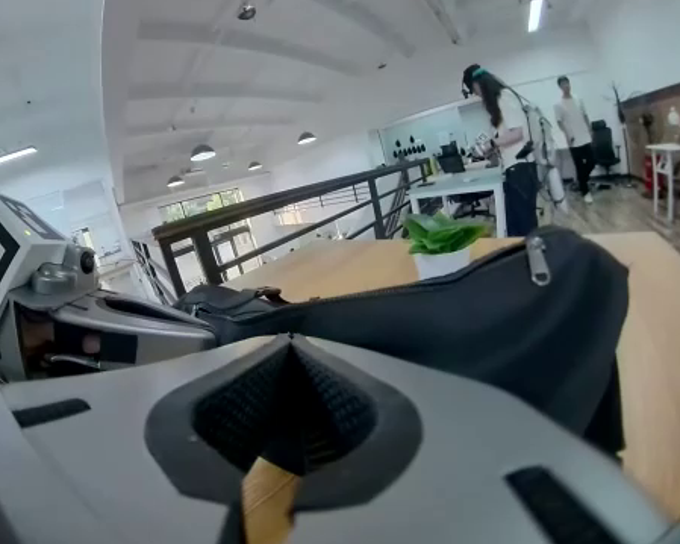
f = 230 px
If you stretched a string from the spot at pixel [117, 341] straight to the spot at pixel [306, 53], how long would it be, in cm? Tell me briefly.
539 centimeters
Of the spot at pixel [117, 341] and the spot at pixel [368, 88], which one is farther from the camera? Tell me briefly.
The spot at pixel [368, 88].
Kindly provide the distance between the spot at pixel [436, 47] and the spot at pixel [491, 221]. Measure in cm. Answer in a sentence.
They're about 447 centimeters apart.
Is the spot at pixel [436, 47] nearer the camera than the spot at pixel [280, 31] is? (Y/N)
N
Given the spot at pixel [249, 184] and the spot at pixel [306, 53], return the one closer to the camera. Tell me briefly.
The spot at pixel [306, 53], it seems.
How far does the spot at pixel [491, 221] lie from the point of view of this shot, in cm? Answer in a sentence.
The depth is 292 centimeters.
